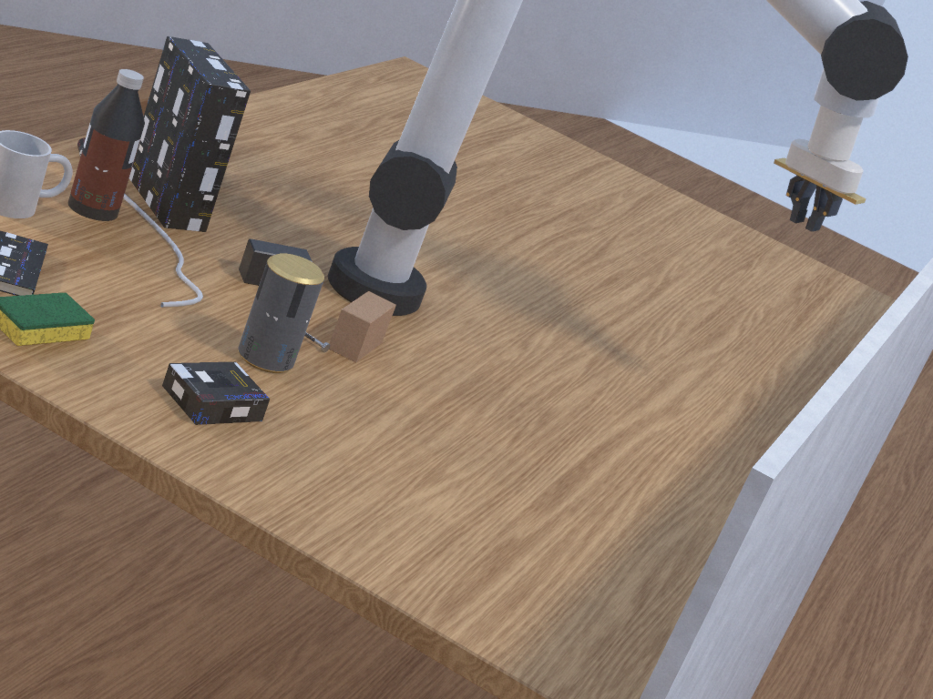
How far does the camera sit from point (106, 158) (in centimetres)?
215.5

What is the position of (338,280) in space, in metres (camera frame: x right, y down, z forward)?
(-0.161, -0.087, 2.241)

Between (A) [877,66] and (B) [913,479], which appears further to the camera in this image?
(B) [913,479]

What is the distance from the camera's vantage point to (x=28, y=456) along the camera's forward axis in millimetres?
3253

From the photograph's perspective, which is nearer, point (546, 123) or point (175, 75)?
point (175, 75)

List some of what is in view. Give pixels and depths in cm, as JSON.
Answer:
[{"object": "bottle", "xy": [109, 151], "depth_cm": 215.1}]

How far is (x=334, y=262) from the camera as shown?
2.254 meters

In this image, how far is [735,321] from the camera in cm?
266.0

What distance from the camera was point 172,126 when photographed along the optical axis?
2235 millimetres

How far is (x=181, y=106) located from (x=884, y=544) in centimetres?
250.1

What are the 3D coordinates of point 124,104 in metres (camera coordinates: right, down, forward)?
(-0.412, -0.295, 2.138)

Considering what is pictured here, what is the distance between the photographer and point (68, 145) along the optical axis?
2.368 m

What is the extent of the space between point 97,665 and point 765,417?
1143mm

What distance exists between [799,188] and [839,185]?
0.245ft

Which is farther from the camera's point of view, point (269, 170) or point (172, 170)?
point (269, 170)

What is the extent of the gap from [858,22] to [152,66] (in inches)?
143.20

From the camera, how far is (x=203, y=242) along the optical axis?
2243 mm

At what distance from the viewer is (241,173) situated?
8.183 ft
